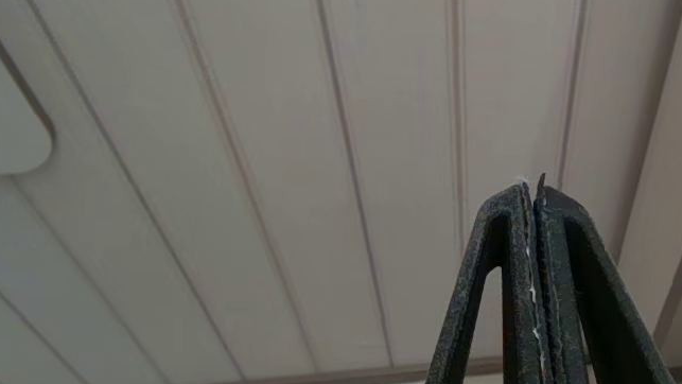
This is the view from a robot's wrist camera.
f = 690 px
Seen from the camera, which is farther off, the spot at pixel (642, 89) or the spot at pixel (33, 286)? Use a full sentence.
Of the spot at pixel (642, 89) and the spot at pixel (33, 286), the one farther from the camera is the spot at pixel (33, 286).

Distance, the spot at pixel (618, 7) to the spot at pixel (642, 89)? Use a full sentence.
The 3D distance between the spot at pixel (618, 7) and the spot at pixel (642, 89) comes to 11.5 cm.

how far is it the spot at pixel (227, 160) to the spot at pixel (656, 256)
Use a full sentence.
The spot at pixel (656, 256) lies at a distance from the spot at pixel (227, 160) of about 50.0 cm.

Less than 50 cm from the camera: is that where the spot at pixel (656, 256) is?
no

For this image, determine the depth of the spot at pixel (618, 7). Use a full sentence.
From where the picture was taken, the spot at pixel (618, 7) is about 66.5 cm away.

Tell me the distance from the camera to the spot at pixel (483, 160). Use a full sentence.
The spot at pixel (483, 160) lies at roughly 82.4 cm from the camera.

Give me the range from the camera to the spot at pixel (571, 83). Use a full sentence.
The z-distance from the camera to the spot at pixel (571, 83) is 73.3 cm.

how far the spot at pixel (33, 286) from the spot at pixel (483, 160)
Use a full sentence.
The distance separating the spot at pixel (33, 286) and the spot at pixel (483, 160) is roughly 62.1 cm.

